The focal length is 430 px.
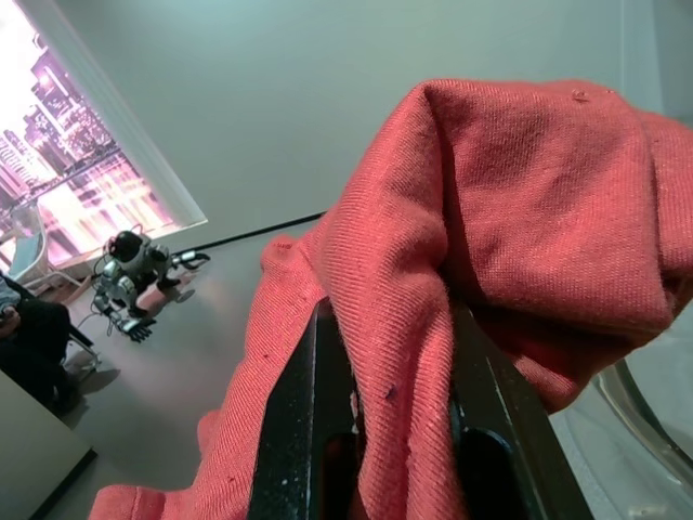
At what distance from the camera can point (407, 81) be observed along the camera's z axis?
162.1 cm

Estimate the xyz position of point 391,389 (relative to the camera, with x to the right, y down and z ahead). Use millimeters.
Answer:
(8, 23, 75)

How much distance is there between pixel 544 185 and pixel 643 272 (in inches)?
1.13

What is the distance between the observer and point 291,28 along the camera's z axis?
1635 millimetres

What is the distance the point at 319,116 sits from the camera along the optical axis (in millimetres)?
1845

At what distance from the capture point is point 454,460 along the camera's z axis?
0.072 meters

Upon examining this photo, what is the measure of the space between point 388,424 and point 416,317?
0.020 meters

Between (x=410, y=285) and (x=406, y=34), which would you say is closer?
(x=410, y=285)

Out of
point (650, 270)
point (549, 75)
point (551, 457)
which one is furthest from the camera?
point (549, 75)

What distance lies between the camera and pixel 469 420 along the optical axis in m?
0.070

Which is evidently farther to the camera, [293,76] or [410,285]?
[293,76]

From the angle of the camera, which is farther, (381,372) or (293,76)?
(293,76)

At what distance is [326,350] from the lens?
0.282ft

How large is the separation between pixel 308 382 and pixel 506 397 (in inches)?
1.39

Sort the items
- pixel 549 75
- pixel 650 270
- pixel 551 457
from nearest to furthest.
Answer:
pixel 551 457 → pixel 650 270 → pixel 549 75

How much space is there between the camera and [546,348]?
106 millimetres

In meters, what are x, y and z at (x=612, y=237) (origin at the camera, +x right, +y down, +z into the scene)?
(0.061, -0.005, 0.096)

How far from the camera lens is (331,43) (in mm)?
1626

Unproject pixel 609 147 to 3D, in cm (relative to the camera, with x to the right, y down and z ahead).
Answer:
(6.4, -2.7, 10.2)

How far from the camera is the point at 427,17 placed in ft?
4.778

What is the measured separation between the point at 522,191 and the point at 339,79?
1757 mm

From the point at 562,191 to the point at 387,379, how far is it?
2.53 inches
